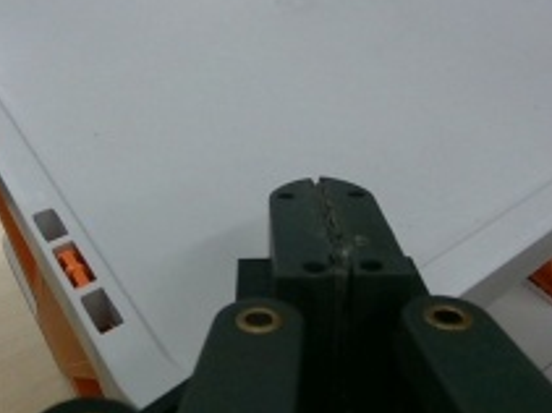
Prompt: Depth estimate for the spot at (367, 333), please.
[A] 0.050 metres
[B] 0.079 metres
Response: [B]

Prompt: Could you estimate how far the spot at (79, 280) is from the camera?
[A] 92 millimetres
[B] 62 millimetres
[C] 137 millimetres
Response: [A]

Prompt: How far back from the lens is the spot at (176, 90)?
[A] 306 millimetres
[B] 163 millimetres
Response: [B]

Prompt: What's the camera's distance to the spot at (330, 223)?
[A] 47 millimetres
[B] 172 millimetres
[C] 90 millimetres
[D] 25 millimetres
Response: [C]

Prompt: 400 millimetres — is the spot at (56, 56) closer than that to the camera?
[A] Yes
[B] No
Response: [A]

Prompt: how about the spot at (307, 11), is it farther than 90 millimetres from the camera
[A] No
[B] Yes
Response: [B]

